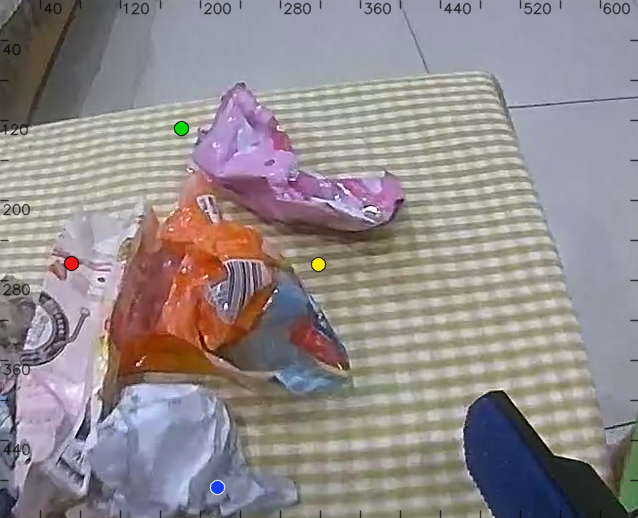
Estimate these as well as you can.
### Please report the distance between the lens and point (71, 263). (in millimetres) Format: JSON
{"value_mm": 282}

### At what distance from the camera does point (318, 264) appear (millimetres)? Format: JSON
{"value_mm": 324}

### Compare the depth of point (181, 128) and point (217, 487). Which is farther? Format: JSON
{"value": "point (181, 128)"}

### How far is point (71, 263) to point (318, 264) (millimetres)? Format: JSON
{"value_mm": 129}

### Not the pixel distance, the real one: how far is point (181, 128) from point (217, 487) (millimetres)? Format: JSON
{"value_mm": 256}

